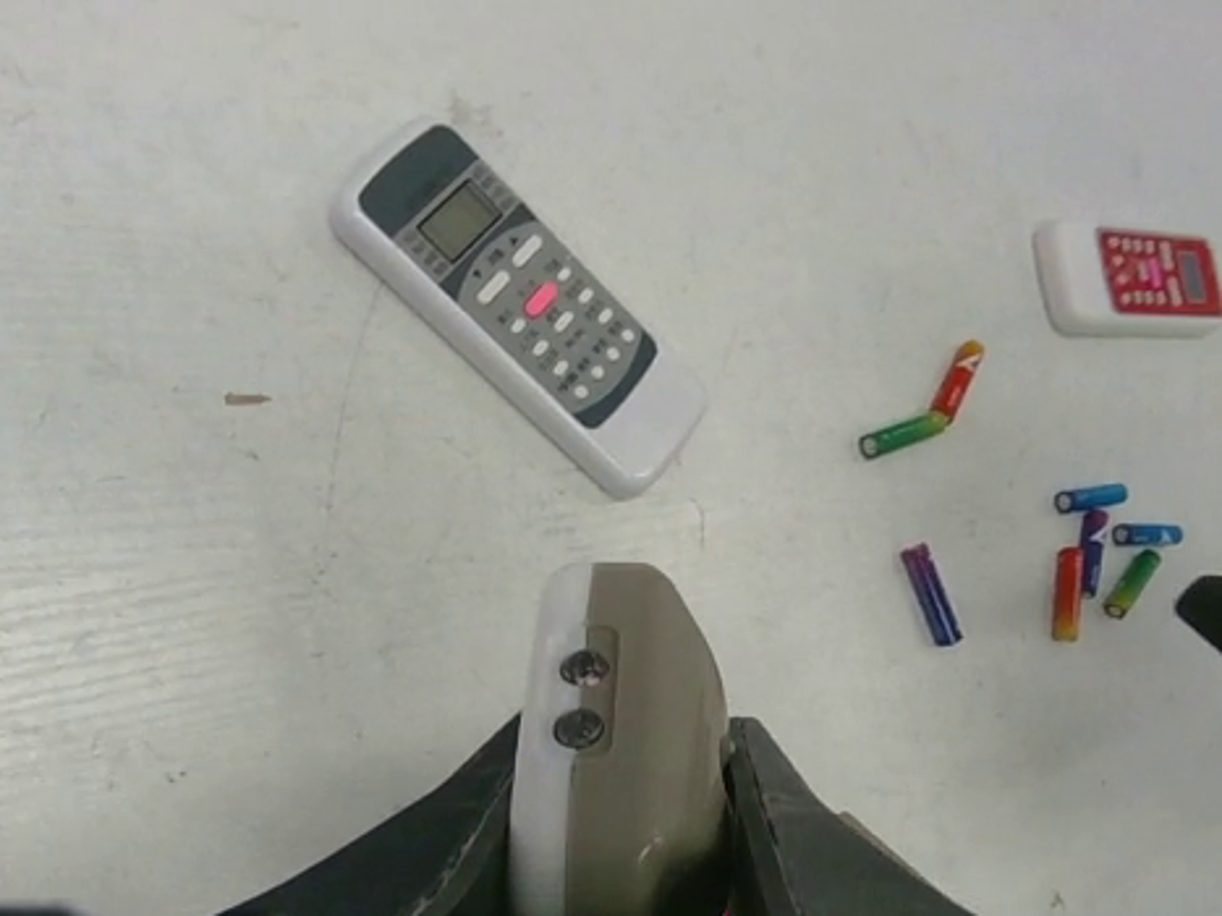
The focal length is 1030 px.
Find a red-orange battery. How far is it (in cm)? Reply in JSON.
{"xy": [972, 354], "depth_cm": 45.0}
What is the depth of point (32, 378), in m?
0.27
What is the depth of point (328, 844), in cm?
29.4
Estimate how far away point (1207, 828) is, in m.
0.51
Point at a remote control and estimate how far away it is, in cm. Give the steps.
Pixel: (425, 210)
Endpoints: (371, 158), (671, 458)
Span in the image = √((671 - 371)² + (458 - 158)²) = 424 px
True span ≈ 13.2 cm
Distance = focal length × true span / span in the image = 1030 × 13.2 / 424 = 32.1 cm
